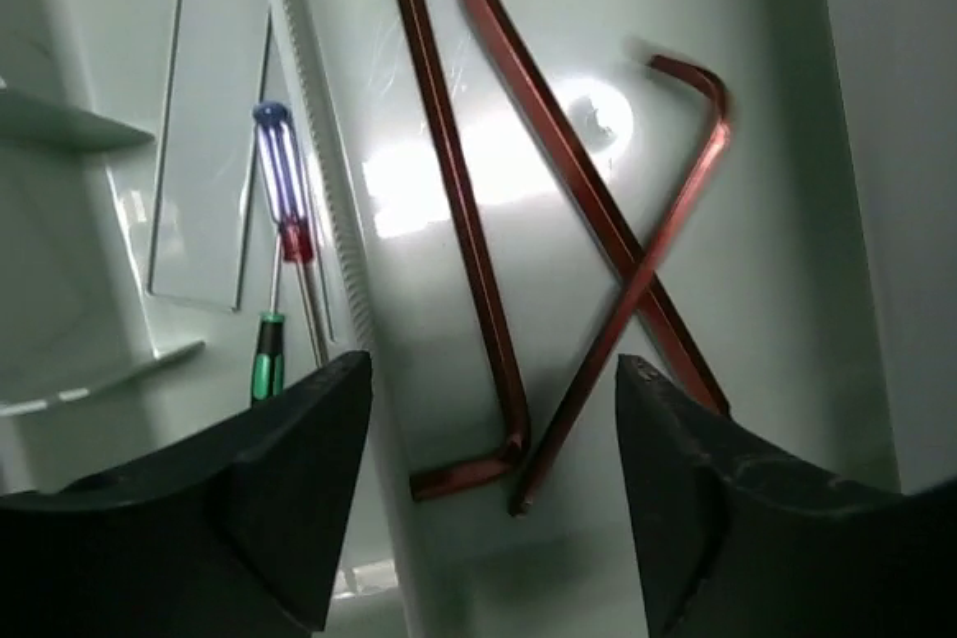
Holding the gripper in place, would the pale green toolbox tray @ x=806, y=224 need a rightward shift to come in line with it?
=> No
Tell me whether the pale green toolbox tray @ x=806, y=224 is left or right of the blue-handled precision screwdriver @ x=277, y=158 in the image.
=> right
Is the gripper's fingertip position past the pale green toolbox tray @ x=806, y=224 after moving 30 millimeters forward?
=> No
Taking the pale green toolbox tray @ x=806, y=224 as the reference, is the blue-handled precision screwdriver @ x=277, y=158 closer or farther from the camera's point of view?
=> farther
